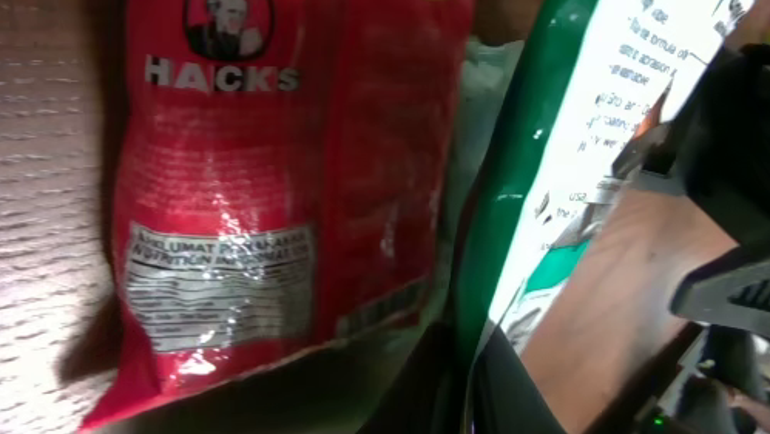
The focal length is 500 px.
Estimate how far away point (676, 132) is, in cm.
19.3
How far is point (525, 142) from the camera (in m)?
0.071
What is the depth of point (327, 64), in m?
0.121
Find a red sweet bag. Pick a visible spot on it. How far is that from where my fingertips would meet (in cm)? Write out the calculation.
Where the fingertips would meet: pixel (452, 350), depth ≈ 9.5 cm
Red sweet bag: pixel (269, 125), depth ≈ 11.4 cm
Forward = object depth - fingertip depth = 11.4 - 9.5 = 1.9 cm
Right of the fingertips ≈ -4.2 cm
Down from the fingertips ≈ -4.4 cm
Total distance = √(forward² + right² + down²) = √(1.9² + (-4.2)² + (-4.4)²) = 6.4 cm
